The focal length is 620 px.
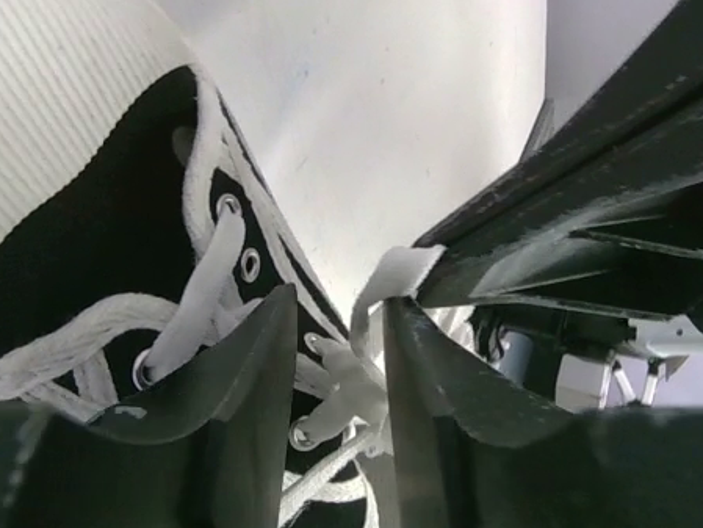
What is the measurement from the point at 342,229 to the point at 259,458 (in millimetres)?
222

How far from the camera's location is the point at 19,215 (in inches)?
3.98

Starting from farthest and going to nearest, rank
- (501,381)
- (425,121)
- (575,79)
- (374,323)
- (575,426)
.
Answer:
1. (575,79)
2. (425,121)
3. (374,323)
4. (501,381)
5. (575,426)

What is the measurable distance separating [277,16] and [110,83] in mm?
125

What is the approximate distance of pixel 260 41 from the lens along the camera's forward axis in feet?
0.71

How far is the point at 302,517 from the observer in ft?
0.57

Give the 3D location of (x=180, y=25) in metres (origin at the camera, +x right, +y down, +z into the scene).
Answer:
(-0.051, -0.071, 0.179)

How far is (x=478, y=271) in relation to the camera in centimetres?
13.2

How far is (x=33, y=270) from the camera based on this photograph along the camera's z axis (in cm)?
10.4

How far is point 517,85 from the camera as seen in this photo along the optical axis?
0.60 metres

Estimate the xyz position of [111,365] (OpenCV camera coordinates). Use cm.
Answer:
(-4.5, 1.9, 11.6)

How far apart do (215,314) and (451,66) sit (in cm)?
32.7

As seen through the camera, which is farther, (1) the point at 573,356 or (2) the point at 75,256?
(1) the point at 573,356

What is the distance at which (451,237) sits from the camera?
0.13 meters

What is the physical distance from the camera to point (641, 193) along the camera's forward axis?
123 mm

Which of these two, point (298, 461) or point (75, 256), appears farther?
point (298, 461)

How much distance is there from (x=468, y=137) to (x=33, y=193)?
1.350ft
